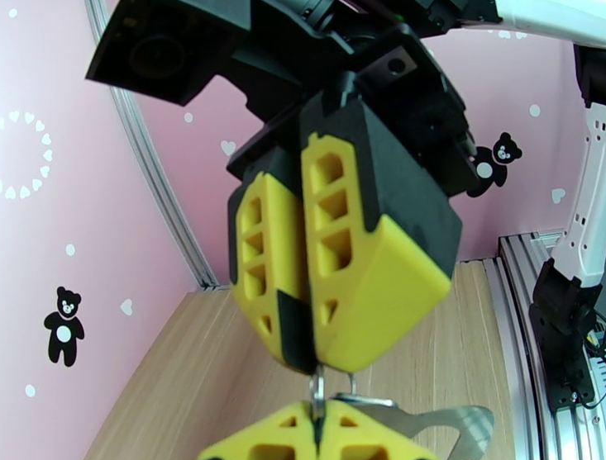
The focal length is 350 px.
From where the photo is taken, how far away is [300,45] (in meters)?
0.12

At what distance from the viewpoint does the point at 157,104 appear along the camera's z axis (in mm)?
716

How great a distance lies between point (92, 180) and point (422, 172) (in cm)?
73.4

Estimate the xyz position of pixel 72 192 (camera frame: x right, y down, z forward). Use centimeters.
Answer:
(-47.3, -8.2, 58.3)

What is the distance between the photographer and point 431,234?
8.8cm

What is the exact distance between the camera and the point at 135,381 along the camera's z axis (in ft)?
1.99

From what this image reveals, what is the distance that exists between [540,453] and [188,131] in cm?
86.1

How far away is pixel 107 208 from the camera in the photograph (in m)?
0.67

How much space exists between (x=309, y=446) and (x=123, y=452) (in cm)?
59.7

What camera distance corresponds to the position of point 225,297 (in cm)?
77.9

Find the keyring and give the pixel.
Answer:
[317, 393]

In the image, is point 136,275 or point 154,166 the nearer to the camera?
point 136,275

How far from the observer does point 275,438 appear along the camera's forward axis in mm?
68

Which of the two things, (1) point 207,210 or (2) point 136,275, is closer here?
(2) point 136,275

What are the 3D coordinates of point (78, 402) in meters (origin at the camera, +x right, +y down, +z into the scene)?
(-0.435, 0.320, 0.484)

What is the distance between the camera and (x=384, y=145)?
0.09m

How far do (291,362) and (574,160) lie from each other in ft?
2.31

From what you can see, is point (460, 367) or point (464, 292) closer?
point (460, 367)
